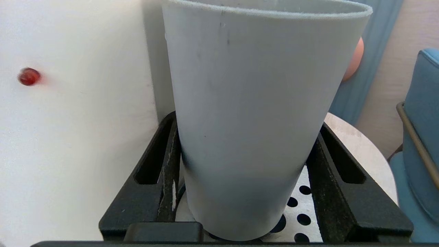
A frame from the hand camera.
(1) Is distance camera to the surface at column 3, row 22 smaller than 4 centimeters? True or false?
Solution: false
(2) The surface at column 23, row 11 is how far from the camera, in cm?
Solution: roughly 8 centimeters
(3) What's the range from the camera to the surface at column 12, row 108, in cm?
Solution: roughly 11 centimeters
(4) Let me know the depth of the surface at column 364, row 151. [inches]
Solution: roughly 11 inches
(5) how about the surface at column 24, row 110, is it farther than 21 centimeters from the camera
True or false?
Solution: false
